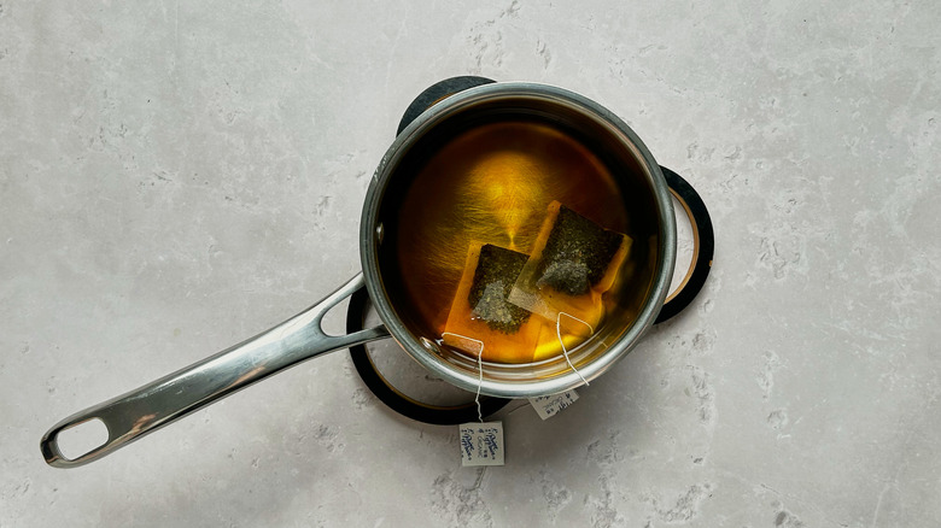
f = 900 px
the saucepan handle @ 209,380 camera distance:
47.5 centimeters
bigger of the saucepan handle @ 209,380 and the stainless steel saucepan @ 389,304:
the stainless steel saucepan
